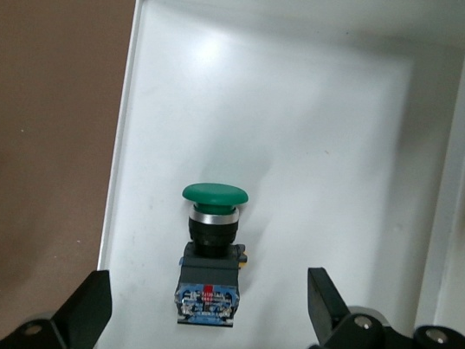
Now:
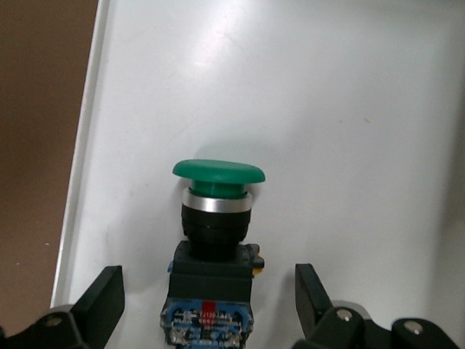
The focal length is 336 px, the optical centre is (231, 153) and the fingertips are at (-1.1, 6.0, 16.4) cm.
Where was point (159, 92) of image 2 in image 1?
[172, 131]
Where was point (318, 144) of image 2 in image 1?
[290, 168]
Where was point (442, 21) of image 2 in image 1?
[383, 76]
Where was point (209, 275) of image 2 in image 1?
[208, 267]
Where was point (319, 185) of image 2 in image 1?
[291, 199]
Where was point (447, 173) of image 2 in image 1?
[386, 192]
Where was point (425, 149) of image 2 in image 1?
[371, 173]
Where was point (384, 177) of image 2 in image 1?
[339, 193]
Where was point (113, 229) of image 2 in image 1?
[137, 233]
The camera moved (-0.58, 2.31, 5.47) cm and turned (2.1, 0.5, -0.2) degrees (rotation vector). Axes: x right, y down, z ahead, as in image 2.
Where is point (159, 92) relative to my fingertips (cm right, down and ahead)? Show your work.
Same point in image 1: (172, 131)
Lens distortion: small
With the camera's turn undone = (172, 131) rotated by (-2.1, -0.5, 0.2) degrees = (169, 143)
Shift in y = 143 - 92 = 51 px
Pixels from centre = 143 - 153 = -10 px
Depth = (focal length · move down - pixels from centre · move ahead) / shift = (336 · 2.31 - (-10) · 5.47) / 51 = (776.16 - (-54.7)) / 51 = 830.86 / 51 = 16.3 cm
Right of the camera = (x - centre x) · depth / focal length = (159 - 231) · 16.3 / 336 = -3.5 cm
Down from the camera = (y - centre y) · depth / focal length = (92 - 153) · 16.3 / 336 = -3.0 cm
From the fingertips = (right, down, depth) - fingertips = (-3.5, -3.0, 16.3) - (-1.1, 6.0, 16.4) = (-2.4, -9.0, -0.1) cm
Would the fingertips close on that exact spot? no
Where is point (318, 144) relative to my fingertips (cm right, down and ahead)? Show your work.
Same point in image 1: (290, 168)
Lens distortion: small
With the camera's turn undone = (290, 168) rotated by (-2.1, -0.5, 0.2) degrees = (287, 181)
Shift in y = 181 - 144 = 37 px
Pixels from centre = 181 - 153 = 28 px
Depth = (focal length · move down - pixels from centre · move ahead) / shift = (336 · 2.31 - 28 · 5.47) / 37 = (776.16 - 153.16) / 37 = 623 / 37 = 16.8 cm
Right of the camera = (x - centre x) · depth / focal length = (318 - 231) · 16.8 / 336 = 4.4 cm
Down from the camera = (y - centre y) · depth / focal length = (144 - 153) · 16.8 / 336 = -0.5 cm
From the fingertips = (right, down, depth) - fingertips = (4.4, -0.5, 16.8) - (-1.1, 6.0, 16.4) = (5.5, -6.5, 0.4) cm
Would the fingertips close on that exact spot? no
